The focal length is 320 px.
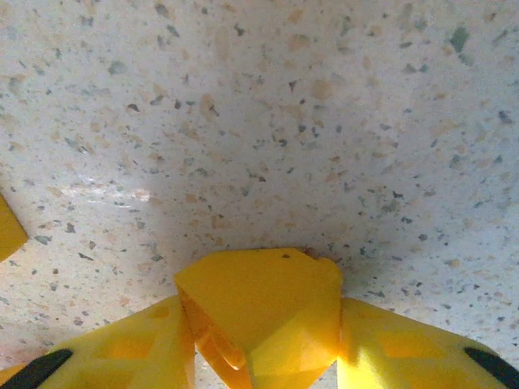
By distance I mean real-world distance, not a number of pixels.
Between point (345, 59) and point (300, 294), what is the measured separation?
0.167 ft

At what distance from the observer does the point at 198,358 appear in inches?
4.44

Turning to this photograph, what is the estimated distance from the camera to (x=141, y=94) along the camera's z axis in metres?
0.067

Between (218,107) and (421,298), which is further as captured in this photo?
(421,298)

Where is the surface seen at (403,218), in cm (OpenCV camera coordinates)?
(3.7, 0.5, 8.1)

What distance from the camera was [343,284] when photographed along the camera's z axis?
0.093m

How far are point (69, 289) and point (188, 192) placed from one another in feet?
0.177

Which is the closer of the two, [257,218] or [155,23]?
[155,23]

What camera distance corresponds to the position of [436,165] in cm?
7.3

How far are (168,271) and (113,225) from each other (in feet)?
0.067

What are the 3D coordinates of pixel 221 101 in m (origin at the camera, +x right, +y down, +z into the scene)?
(-0.008, -0.020, 0.067)

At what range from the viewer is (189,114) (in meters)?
0.069

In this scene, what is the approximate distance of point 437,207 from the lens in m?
0.079

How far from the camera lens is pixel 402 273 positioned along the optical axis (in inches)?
3.56

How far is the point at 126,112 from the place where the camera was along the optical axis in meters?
0.069

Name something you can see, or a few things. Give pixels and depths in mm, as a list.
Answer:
- yellow lego (259, 296): 73 mm

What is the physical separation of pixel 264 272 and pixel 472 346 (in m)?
0.046
